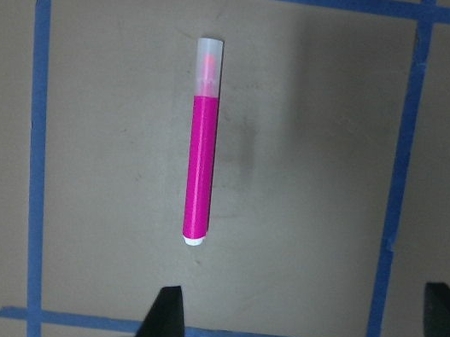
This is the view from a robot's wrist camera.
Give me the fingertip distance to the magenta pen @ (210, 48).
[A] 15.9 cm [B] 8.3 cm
[A] 15.9 cm
